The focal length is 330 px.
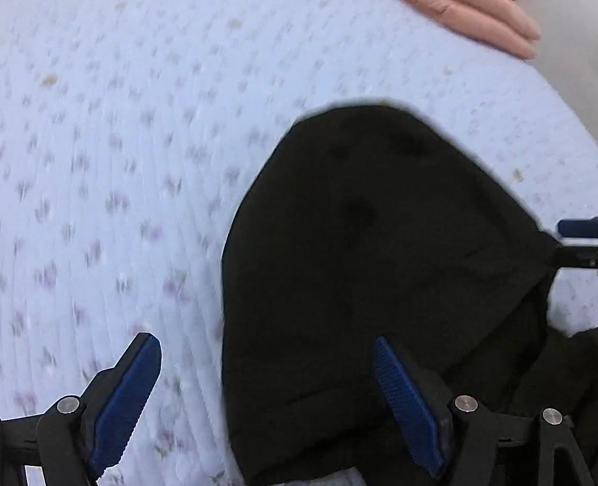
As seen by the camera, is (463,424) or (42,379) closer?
(463,424)

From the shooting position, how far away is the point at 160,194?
0.683ft

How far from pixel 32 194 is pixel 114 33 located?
267 millimetres

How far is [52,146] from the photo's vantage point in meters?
0.202

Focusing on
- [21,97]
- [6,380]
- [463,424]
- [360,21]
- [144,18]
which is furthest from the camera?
[360,21]

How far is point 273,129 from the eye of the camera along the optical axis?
271mm

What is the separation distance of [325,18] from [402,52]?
13.7 centimetres

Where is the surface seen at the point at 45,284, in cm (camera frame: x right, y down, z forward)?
(-15.2, 2.5, 15.4)

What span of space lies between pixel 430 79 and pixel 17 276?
0.537m

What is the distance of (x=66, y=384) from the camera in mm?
132

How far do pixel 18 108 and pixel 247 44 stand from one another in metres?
0.268

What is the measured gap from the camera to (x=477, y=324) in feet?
0.418

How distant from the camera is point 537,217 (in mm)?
326

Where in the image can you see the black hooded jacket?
(381, 269)

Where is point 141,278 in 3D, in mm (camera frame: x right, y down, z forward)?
(-92, 21, 176)

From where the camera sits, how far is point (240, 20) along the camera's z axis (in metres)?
0.375

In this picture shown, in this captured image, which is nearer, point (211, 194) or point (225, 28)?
point (211, 194)

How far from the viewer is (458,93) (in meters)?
0.429
